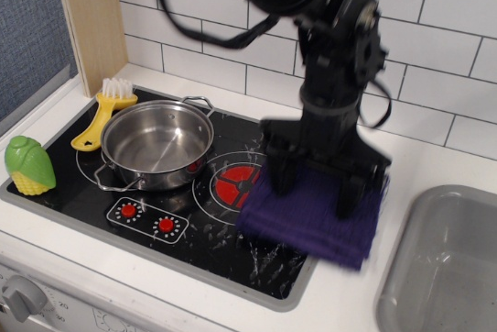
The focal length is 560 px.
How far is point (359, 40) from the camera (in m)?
0.327
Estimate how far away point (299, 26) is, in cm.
35.2
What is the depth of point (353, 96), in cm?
38.1
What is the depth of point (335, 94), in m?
0.365
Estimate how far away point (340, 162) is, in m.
0.427
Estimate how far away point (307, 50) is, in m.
0.362
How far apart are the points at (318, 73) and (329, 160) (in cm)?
8.6
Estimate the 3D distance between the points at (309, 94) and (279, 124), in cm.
5.5
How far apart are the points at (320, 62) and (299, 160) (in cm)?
9.8
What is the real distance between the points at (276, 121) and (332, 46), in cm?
8.7
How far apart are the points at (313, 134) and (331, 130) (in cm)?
1.6
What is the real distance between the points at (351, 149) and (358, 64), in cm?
8.3
